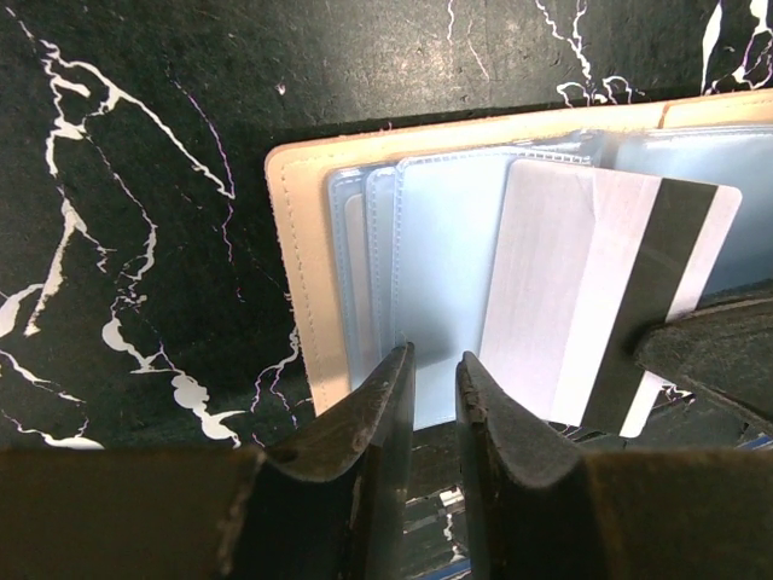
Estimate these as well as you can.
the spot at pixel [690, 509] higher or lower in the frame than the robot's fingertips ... Lower
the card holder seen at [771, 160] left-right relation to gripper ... Right
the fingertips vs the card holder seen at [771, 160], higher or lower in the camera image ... Lower
